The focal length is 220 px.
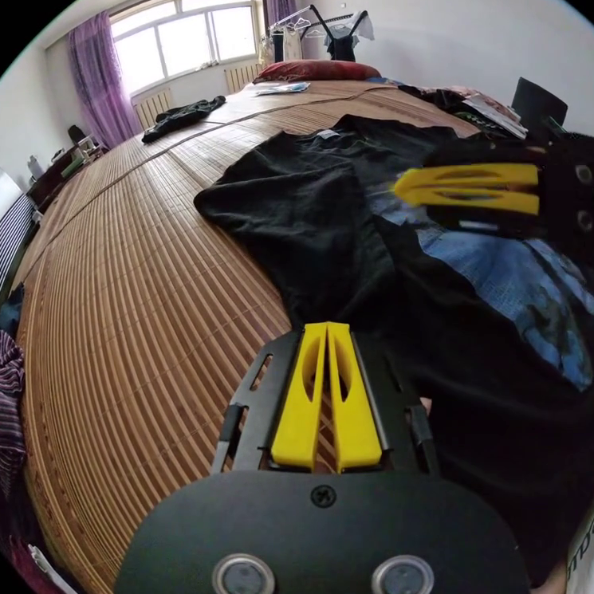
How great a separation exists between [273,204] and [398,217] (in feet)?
1.307

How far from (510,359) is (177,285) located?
2.876 ft

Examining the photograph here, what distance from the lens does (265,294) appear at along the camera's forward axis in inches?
21.07

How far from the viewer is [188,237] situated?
68.1 cm

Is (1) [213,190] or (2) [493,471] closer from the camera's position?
(2) [493,471]

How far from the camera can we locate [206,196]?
2.492 feet

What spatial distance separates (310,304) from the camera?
493 millimetres

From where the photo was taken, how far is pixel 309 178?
2.482ft

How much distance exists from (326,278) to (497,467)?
1.939 feet

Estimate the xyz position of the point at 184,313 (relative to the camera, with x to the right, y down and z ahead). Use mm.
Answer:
(-280, 35, 524)

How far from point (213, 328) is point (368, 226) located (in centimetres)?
49.7

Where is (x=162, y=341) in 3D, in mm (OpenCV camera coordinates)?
(-331, 98, 490)

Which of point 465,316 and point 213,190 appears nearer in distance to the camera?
point 465,316

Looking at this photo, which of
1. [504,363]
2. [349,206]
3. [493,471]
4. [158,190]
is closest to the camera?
[493,471]

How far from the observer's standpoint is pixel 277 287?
538 millimetres

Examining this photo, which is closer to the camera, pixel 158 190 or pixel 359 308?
pixel 359 308

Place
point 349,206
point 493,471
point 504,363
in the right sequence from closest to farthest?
1. point 493,471
2. point 504,363
3. point 349,206

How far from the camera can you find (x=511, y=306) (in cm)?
41.9

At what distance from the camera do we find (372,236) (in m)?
0.590

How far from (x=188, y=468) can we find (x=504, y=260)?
0.984 meters

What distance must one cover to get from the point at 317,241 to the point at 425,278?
0.295 m

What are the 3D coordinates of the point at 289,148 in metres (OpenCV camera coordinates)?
(-0.052, -0.685, 0.927)

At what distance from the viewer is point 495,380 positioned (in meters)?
0.349
